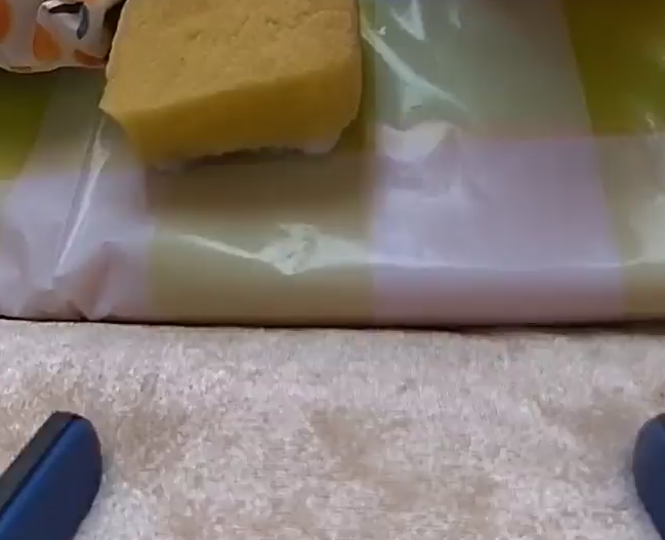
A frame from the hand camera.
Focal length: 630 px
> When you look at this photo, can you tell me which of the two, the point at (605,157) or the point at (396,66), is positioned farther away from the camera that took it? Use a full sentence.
From the camera's viewpoint, the farther of the point at (605,157) and the point at (396,66) is the point at (396,66).
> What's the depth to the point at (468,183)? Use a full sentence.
The point at (468,183) sits 15.6 centimeters from the camera.
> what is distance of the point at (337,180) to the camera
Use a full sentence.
Along the camera's viewing axis, the point at (337,180) is 16.4 centimeters out.
